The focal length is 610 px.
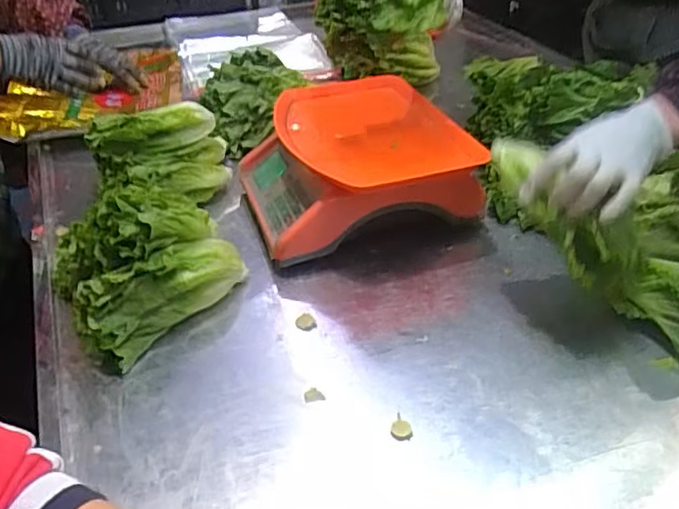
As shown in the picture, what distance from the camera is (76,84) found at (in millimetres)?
991

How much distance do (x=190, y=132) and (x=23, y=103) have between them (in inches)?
17.41

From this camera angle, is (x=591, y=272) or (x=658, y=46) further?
(x=658, y=46)

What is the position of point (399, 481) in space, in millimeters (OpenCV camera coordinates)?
(53, 201, 536)

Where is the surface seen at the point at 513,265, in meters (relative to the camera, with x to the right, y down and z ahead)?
(0.226, 0.014, 0.782)

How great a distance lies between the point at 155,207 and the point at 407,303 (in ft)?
1.018

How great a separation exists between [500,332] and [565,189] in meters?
0.179

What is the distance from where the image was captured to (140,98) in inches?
48.72

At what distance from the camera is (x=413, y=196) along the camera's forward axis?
75.7 centimetres

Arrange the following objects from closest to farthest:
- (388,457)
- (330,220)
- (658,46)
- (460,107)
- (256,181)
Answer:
(388,457)
(330,220)
(256,181)
(658,46)
(460,107)

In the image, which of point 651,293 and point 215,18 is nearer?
point 651,293

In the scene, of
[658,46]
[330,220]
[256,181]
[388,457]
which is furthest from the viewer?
[658,46]

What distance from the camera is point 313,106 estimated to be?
2.995 feet

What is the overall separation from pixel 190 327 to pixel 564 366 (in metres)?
0.415

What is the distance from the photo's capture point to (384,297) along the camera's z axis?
2.419 feet

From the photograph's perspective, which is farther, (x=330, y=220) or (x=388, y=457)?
(x=330, y=220)

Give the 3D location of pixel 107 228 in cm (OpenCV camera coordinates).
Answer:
(-24.1, -2.7, 63.4)

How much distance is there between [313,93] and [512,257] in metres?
0.389

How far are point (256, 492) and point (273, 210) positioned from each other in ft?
1.308

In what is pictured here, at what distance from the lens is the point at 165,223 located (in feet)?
2.199

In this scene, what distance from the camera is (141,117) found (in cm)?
86.9

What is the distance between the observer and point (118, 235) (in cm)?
62.1

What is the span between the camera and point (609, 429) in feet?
1.872
